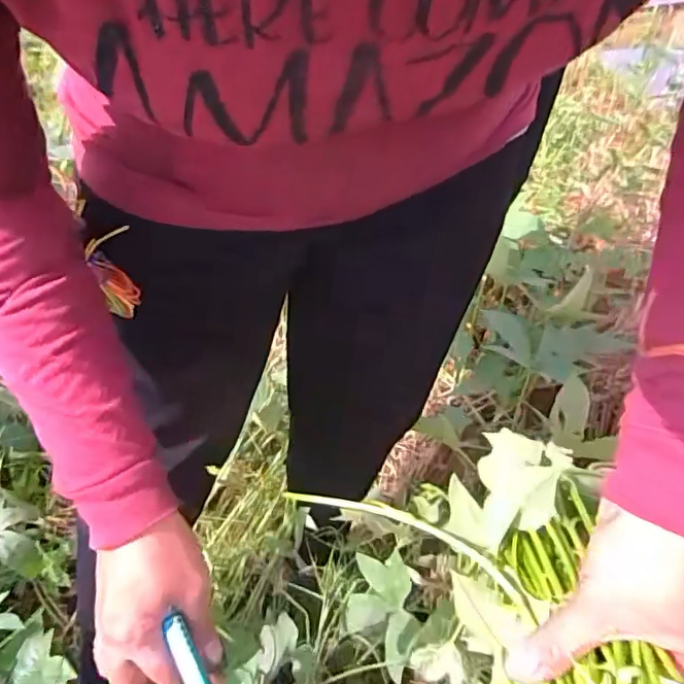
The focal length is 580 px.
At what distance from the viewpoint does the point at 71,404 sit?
341mm

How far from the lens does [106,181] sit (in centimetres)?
42.1

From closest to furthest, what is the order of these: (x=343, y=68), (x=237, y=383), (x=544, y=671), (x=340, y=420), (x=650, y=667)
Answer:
(x=343, y=68) → (x=650, y=667) → (x=544, y=671) → (x=237, y=383) → (x=340, y=420)

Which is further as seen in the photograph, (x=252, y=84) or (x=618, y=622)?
(x=618, y=622)

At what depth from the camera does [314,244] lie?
0.51 meters

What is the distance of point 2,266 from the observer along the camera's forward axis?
0.32 m

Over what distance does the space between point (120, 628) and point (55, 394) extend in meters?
0.15

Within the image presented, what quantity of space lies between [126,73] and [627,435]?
30.0cm

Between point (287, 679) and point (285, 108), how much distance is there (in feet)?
2.53

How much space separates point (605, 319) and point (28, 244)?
34.33 inches

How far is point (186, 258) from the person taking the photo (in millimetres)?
492

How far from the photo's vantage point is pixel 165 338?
1.629 feet

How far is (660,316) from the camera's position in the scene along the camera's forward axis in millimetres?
333

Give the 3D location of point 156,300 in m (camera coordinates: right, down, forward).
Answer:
(-0.163, -0.036, 0.488)

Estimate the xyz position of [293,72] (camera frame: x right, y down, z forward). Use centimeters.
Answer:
(-2.0, -10.5, 22.4)

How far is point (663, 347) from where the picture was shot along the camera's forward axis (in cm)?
32.6

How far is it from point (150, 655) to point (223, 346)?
0.26m

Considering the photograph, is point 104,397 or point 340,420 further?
point 340,420

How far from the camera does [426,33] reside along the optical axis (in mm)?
214

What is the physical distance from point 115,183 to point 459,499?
0.34m

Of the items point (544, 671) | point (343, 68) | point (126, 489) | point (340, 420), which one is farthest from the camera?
point (340, 420)

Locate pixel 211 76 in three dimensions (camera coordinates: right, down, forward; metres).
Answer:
(-0.052, -0.104, 0.222)
